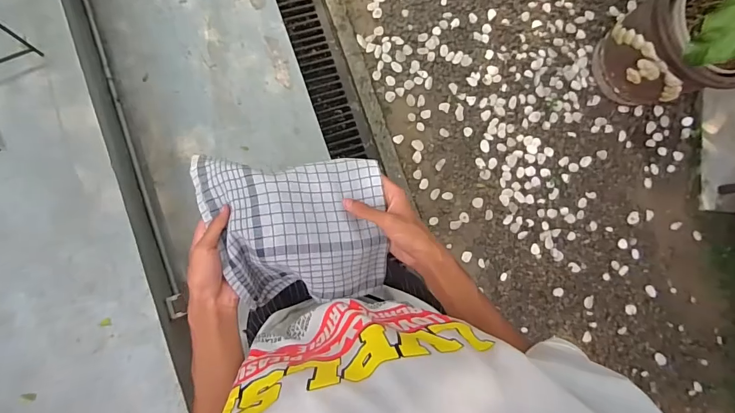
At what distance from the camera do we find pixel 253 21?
1.580m

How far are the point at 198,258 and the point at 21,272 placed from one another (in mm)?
1008

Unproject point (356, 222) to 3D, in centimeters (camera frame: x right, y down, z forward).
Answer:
(-1.5, 2.0, 51.1)

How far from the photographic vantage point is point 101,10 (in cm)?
153.6

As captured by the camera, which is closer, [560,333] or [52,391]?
[52,391]

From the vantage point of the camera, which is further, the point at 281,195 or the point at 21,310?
the point at 21,310

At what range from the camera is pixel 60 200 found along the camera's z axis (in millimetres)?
1124

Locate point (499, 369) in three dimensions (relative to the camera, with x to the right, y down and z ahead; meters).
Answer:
(0.101, 0.125, 0.303)

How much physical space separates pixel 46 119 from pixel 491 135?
171.6 centimetres

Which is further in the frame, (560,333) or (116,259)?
(560,333)

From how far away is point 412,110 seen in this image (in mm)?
1895

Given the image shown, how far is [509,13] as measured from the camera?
1962 millimetres

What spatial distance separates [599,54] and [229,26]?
1.691m

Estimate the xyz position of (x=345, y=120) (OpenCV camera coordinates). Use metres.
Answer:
(-0.107, -0.415, 1.898)

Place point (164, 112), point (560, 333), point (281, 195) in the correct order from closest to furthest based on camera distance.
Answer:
1. point (281, 195)
2. point (164, 112)
3. point (560, 333)

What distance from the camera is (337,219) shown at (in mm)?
500

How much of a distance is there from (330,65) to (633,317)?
75.22 inches

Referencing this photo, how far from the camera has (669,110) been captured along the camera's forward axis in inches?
79.42

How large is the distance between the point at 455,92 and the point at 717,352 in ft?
6.199

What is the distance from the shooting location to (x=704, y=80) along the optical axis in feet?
4.970

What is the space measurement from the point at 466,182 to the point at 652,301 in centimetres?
108.6

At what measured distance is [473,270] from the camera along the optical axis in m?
1.875

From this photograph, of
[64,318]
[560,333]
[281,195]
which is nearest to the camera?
[281,195]
